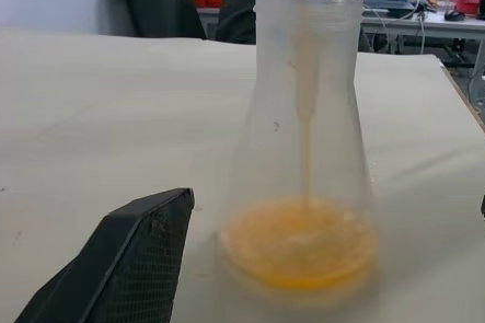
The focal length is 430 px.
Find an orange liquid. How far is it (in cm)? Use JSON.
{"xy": [298, 243], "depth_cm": 21.8}
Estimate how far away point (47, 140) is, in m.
0.362
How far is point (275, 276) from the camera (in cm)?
20.9
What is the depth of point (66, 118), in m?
0.406
